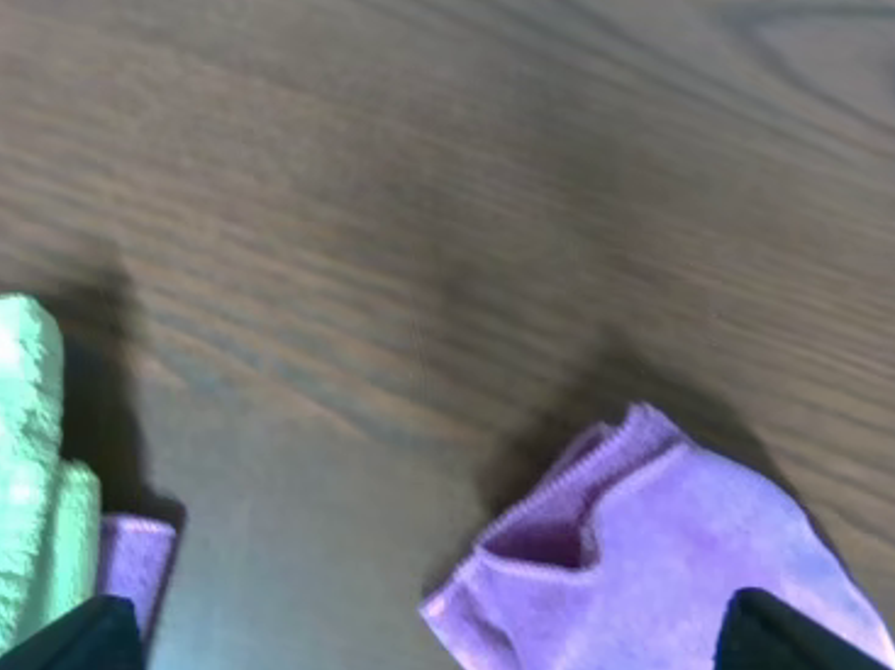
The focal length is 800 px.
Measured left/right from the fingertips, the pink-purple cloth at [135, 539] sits 9.9 centimeters to the left.
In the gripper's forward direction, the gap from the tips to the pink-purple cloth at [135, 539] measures 15.1 centimeters.
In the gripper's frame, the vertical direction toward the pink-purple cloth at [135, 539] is down.
